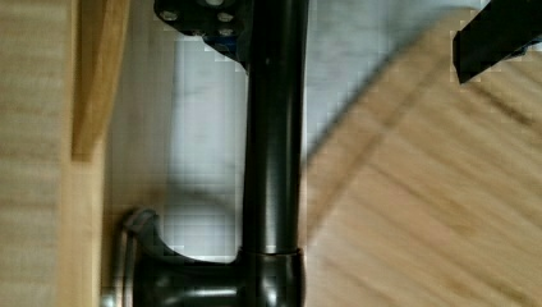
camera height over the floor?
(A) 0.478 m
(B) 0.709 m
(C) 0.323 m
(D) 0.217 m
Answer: D
